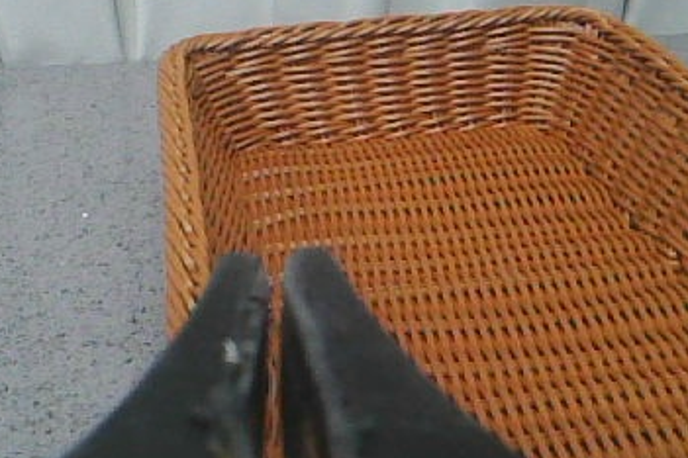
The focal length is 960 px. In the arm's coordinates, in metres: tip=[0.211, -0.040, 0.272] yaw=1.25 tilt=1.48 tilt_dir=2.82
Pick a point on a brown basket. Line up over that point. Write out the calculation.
Brown basket: at (649, 292)
Going straight down, the gripper lands: below the picture
Gap right in the picture ≈ 0.155 m
Gap up in the picture ≈ 0.217 m
Picture right, in the arm's axes = (cos(yaw), sin(yaw)) = (cos(1.25), sin(1.25)) = (0.315, 0.949)
Picture up, in the arm's axes = (-sin(yaw), cos(yaw)) = (-0.949, 0.315)
Move = gap right × picture right + gap up × picture up = 0.155 × (0.315, 0.949) + 0.217 × (-0.949, 0.315) = (-0.157, 0.215) m
Target = tip + move = (0.211, -0.040) + (-0.157, 0.215) = (0.054, 0.175) m
Distance to move = √((-0.157)² + 0.215²) = 0.266 m
Already lined up (within 0.02 m)? 0.266 ≥ 0.02, so no
